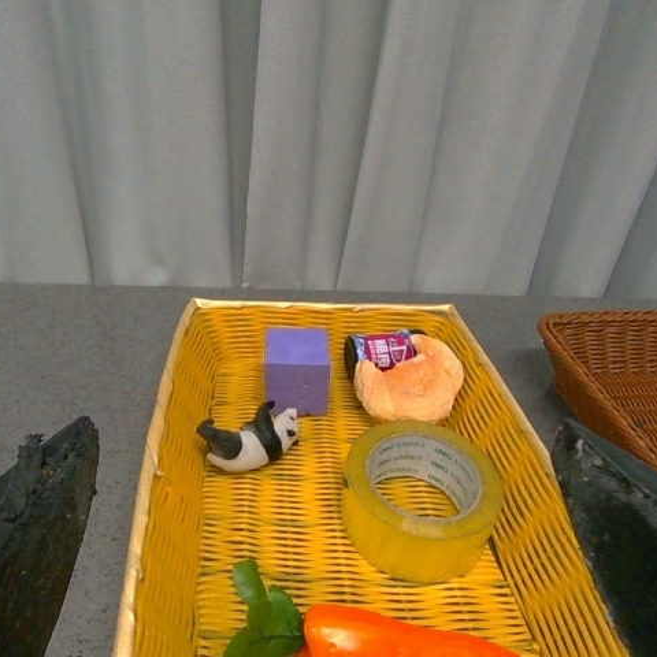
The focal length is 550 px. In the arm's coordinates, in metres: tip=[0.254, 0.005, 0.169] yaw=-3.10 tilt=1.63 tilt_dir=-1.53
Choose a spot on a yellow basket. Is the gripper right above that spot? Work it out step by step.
Yellow basket: pixel (527, 598)
Spot straight below the gripper: below the picture
Gap right in the picture ≈ 0.164 m
Gap up in the picture ≈ 0.155 m
Picture right, in the arm's axes = (cos(yaw), sin(yaw)) = (cos(-3.10), sin(-3.10)) = (-0.999, -0.042)
Picture up, in the arm's axes = (-sin(yaw), cos(yaw)) = (0.042, -0.999)
Move = gap right × picture right + gap up × picture up = 0.164 × (-0.999, -0.042) + 0.155 × (0.042, -0.999) = (-0.157, -0.162) m
Target = tip + move = (0.254, 0.005) + (-0.157, -0.162) = (0.097, -0.157) m
Distance to move = √((-0.157)² + (-0.162)²) = 0.226 m
Lined up (within 0.02 m)? 0.226 ≥ 0.02, so no
